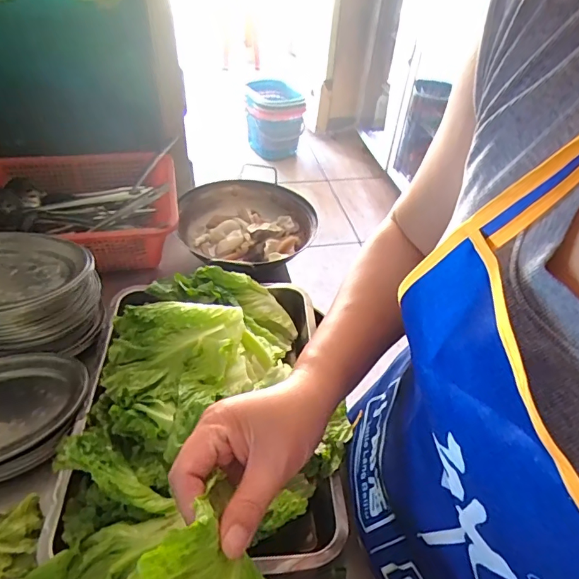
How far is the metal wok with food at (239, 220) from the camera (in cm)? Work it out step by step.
Edges: (177, 225), (317, 225)
Real size ≈ 25.4 cm
Size in the image = 317 - 177 = 140 px
Focal length ≈ 460 px
Distance from the camera = focal length × real size / size in the image = 460 × 25.4 / 140 = 83.5 cm
